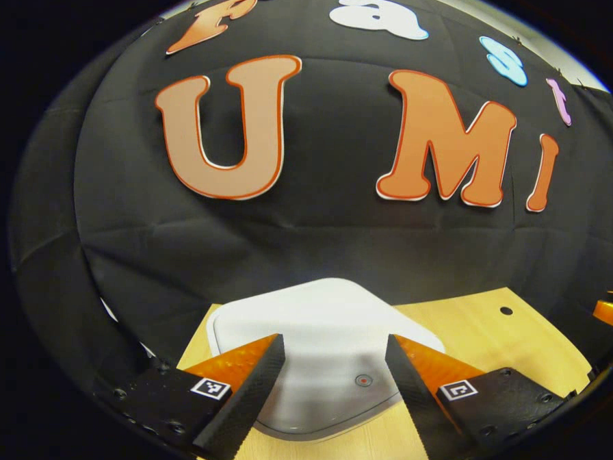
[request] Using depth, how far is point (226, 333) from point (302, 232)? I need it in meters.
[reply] About 0.298 meters apart.
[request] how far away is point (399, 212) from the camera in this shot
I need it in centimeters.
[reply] 44.3 centimeters.
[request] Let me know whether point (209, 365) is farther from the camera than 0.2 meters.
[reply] no
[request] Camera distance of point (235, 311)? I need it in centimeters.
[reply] Its depth is about 25.5 centimeters.
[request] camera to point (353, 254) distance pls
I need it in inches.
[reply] It's 19.9 inches away.
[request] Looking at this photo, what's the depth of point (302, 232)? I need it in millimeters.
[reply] Close to 473 millimeters.
